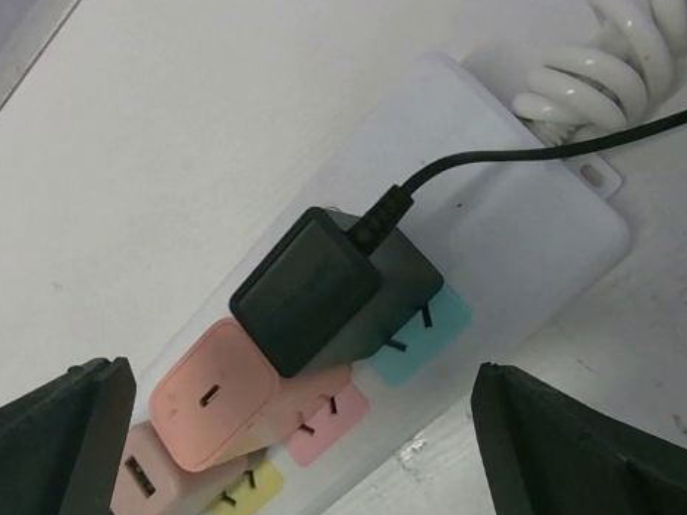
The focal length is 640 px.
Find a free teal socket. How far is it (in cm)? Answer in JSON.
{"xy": [436, 324], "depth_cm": 18.2}
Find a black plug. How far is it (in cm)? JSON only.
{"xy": [342, 282], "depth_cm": 14.4}
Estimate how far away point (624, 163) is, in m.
0.19
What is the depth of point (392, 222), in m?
0.14
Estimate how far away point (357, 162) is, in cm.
19.4
